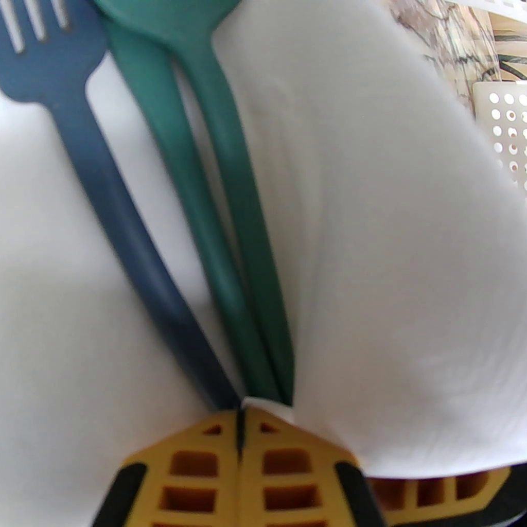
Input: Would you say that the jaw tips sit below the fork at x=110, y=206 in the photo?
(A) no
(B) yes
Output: (B) yes
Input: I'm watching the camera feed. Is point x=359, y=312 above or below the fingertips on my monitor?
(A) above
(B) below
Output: (A) above
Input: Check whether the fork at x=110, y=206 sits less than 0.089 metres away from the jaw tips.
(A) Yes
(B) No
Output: (A) Yes
